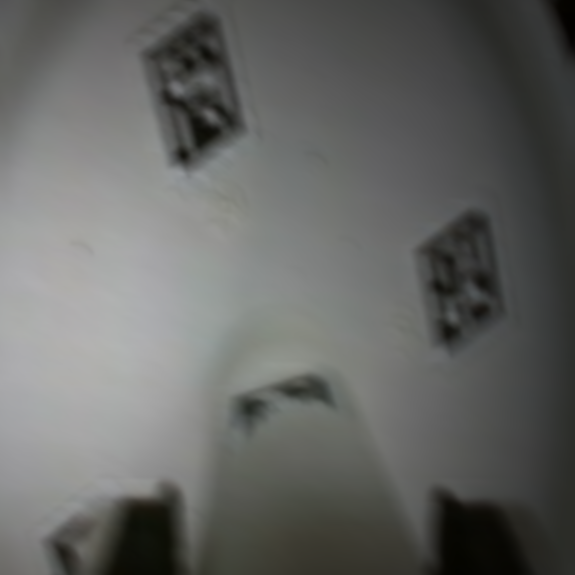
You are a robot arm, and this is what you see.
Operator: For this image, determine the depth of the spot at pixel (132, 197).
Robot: 0.14 metres, roughly.
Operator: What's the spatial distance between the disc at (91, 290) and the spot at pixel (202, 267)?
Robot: roughly 0.03 metres
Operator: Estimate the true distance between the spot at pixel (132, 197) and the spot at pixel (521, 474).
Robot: Approximately 0.14 metres.
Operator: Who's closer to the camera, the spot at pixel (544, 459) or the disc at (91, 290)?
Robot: Pretty sure it's the disc at (91, 290).
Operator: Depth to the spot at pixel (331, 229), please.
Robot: I'd say 0.15 metres.
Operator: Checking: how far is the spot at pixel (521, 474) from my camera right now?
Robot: About 0.16 metres from the camera.
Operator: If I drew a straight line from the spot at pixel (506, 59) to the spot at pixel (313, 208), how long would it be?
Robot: Looks like 0.06 metres.
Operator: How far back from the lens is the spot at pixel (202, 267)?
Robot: Its depth is about 0.14 metres.
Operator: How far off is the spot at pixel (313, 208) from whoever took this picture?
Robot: The spot at pixel (313, 208) sits about 0.14 metres away.
